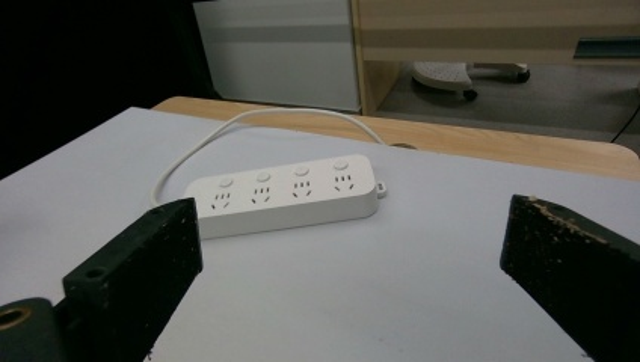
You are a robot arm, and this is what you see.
[INFO] nearest pick (the spot at <213, 168>, the power strip at <283, 195>): The power strip at <283, 195>
[INFO] measured depth of the spot at <569, 293>: 73 mm
[INFO] the spot at <322, 335> z-depth: 239 mm
[INFO] nearer item, the spot at <385, 239> vs the spot at <384, 20>: The spot at <385, 239>
[INFO] depth of the spot at <471, 202>: 317 mm
[INFO] measured depth of the spot at <349, 187>: 316 mm
